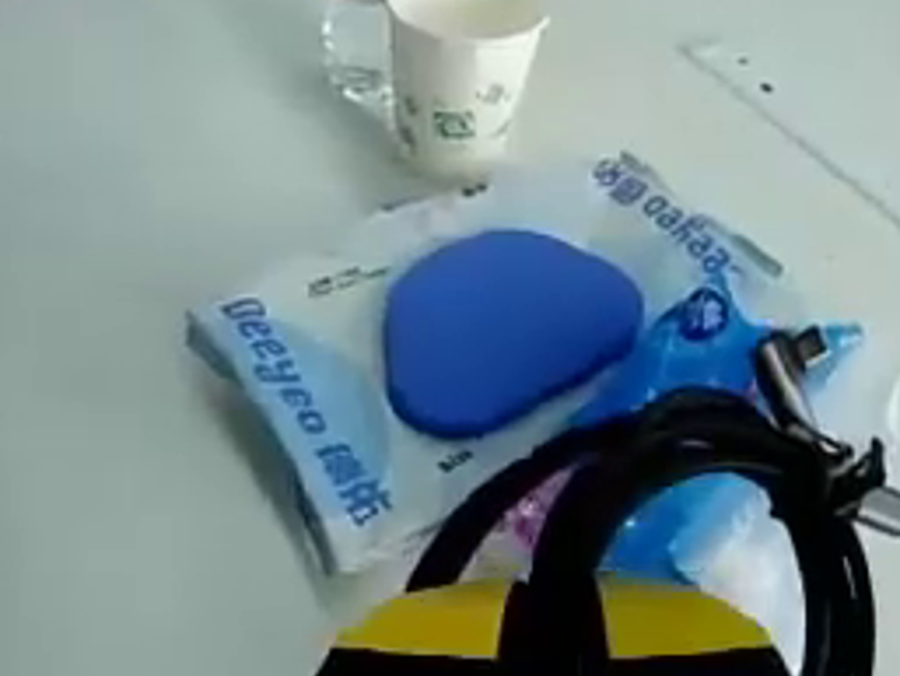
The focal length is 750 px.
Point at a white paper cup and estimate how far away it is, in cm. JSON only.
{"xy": [457, 92], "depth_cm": 32.1}
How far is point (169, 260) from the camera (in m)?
0.29
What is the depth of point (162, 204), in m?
0.32
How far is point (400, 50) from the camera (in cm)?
31.7
